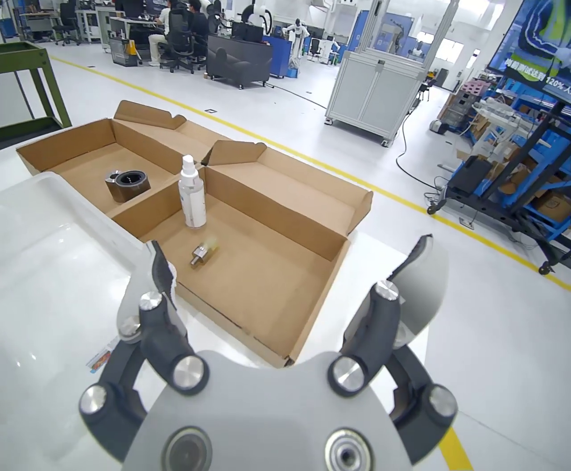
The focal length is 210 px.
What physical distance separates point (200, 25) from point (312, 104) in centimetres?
243.5

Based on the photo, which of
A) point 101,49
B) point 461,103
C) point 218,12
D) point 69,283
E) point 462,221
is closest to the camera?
point 69,283

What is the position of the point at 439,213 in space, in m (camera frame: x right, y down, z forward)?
(1.430, -0.143, 1.797)

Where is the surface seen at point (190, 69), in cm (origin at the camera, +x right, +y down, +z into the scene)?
(-161.2, -299.1, 384.0)

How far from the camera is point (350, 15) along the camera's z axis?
613.1cm

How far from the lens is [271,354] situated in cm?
24.2

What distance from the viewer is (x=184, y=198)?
357 millimetres

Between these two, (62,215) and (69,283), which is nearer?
(69,283)

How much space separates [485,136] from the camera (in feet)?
6.574

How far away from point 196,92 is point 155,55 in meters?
1.729

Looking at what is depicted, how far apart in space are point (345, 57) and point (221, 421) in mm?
3340

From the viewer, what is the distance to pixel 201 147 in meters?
0.605

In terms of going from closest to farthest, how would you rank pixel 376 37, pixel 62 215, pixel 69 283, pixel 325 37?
pixel 69 283, pixel 62 215, pixel 376 37, pixel 325 37

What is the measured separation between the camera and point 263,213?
0.430 m

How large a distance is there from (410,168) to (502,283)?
1.454 metres

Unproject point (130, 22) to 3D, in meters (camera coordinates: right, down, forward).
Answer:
(-2.486, -3.558, 3.303)

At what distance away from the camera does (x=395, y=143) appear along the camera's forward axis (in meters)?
2.861

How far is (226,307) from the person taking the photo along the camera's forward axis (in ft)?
1.043

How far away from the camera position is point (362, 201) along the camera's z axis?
0.543 m

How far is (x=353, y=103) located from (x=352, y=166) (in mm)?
1154

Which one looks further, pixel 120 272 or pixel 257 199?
pixel 257 199

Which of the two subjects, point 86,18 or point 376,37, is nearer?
point 376,37

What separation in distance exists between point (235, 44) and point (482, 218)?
3923 millimetres
